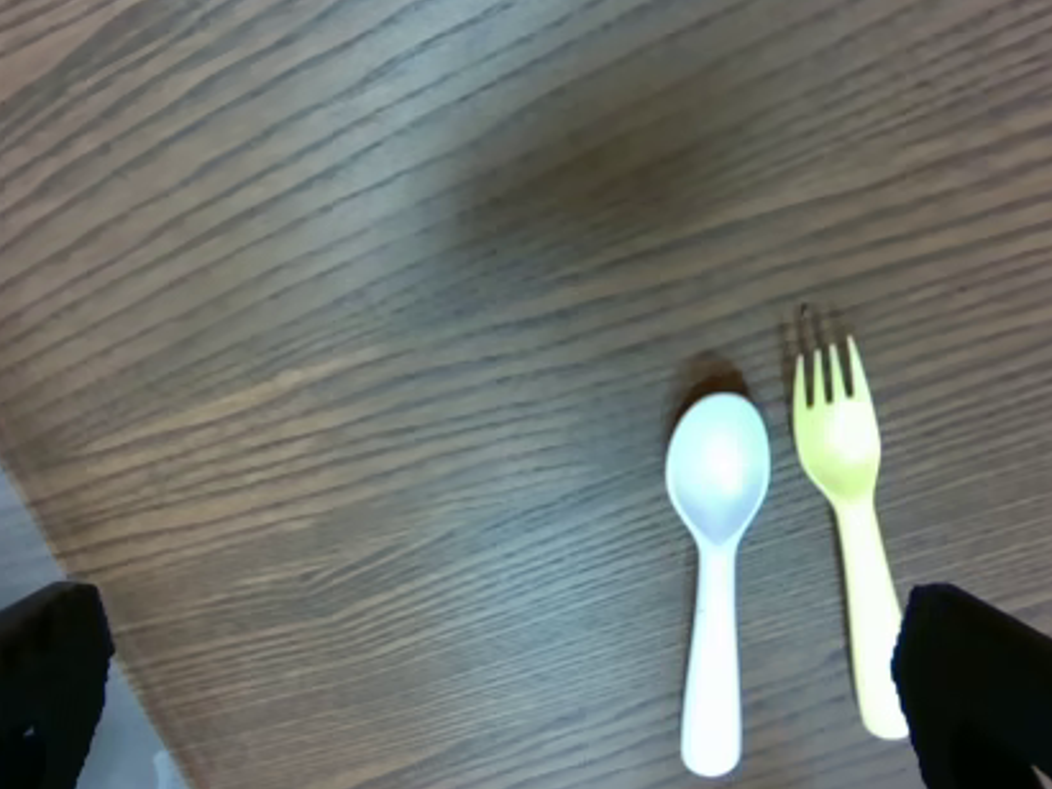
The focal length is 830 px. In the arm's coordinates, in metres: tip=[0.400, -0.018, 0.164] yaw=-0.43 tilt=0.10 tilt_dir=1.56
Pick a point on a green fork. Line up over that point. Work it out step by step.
Green fork: pixel (835, 418)
Where the gripper would land: (514, 257)
Offset right in the picture: about 0.101 m
Offset up in the picture: about -0.047 m
Picture right, in the arm's axes = (cos(yaw), sin(yaw)) = (cos(-0.43), sin(-0.43)) = (0.909, -0.417)
Picture up, in the arm's axes = (-sin(yaw), cos(yaw)) = (0.417, 0.909)
Move = offset right * picture right + offset up * picture up = 0.101 * (0.909, -0.417) + (-0.047) * (0.417, 0.909) = (0.072, -0.085) m
Target = tip + move = (0.400, -0.018) + (0.072, -0.085) = (0.472, -0.103) m
Length of the move = sqrt(0.072^2 + (-0.085)^2) = 0.111 m
Lined up before the move (within 0.02 m)? 0.111 >= 0.02, so no
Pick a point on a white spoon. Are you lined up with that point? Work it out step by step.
White spoon: pixel (720, 436)
Where the gripper would land: (514, 257)
Offset right in the picture: about 0.065 m
Offset up in the picture: about -0.053 m
Picture right, in the arm's axes = (cos(yaw), sin(yaw)) = (cos(-0.43), sin(-0.43)) = (0.909, -0.417)
Picture up, in the arm's axes = (-sin(yaw), cos(yaw)) = (0.417, 0.909)
Move = offset right * picture right + offset up * picture up = 0.065 * (0.909, -0.417) + (-0.053) * (0.417, 0.909) = (0.037, -0.075) m
Target = tip + move = (0.400, -0.018) + (0.037, -0.075) = (0.437, -0.093) m
Length of the move = sqrt(0.037^2 + (-0.075)^2) = 0.084 m
Lined up (within 0.02 m)? 0.084 >= 0.02, so no
